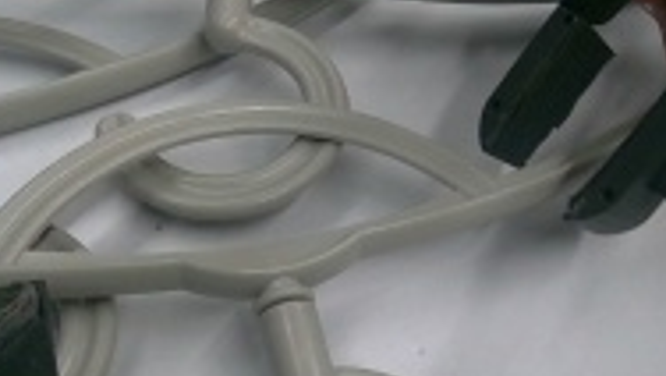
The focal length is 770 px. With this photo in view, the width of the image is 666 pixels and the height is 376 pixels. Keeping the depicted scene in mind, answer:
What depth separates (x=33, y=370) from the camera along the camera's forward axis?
0.081 meters

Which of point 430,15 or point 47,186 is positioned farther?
point 430,15

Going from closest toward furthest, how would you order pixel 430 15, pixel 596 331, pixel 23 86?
1. pixel 596 331
2. pixel 23 86
3. pixel 430 15

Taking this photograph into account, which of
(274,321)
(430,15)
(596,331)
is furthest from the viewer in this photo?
(430,15)

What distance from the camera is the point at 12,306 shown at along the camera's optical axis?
81 mm

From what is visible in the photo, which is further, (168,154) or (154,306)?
(168,154)

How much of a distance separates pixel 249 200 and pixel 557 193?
8.7 centimetres

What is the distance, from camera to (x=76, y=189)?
18.2cm

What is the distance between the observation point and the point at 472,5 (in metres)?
0.288

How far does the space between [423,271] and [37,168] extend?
104 mm

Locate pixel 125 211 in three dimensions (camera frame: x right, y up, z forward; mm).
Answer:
(-53, -6, 199)

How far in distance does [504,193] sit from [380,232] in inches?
1.48

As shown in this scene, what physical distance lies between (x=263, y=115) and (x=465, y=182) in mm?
55

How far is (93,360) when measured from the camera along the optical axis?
0.166 metres

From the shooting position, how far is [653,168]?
0.176 metres

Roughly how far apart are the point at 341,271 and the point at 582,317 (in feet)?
0.217

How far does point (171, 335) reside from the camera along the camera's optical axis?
0.176 m

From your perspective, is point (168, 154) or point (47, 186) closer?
point (47, 186)

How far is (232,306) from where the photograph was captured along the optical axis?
0.184 m

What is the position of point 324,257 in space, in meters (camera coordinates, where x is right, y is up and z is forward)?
(-0.002, -0.017, 0.182)

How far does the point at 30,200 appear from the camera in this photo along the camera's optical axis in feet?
0.582

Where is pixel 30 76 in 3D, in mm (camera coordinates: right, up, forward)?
(-86, 31, 226)

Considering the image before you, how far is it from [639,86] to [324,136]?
13.0 centimetres
